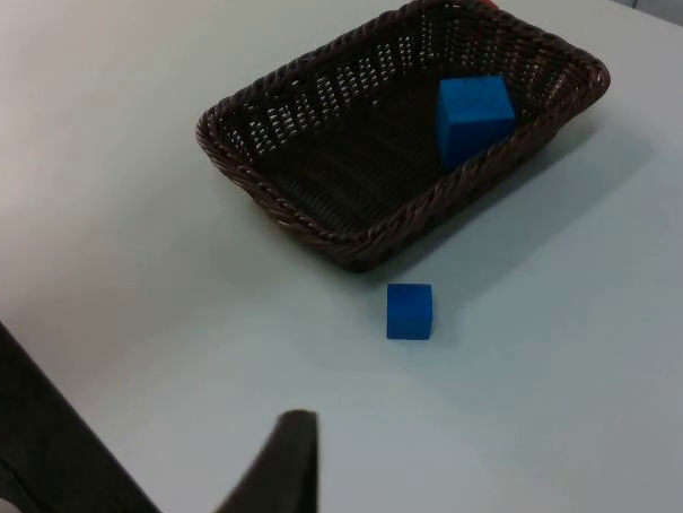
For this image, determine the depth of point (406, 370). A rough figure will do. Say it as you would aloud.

forty-five centimetres

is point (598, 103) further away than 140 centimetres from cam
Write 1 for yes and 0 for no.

0

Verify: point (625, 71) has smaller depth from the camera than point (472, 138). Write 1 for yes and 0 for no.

0

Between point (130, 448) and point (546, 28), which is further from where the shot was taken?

point (546, 28)

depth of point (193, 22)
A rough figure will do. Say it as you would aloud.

seventy-five centimetres

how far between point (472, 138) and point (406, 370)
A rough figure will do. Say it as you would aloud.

nineteen centimetres

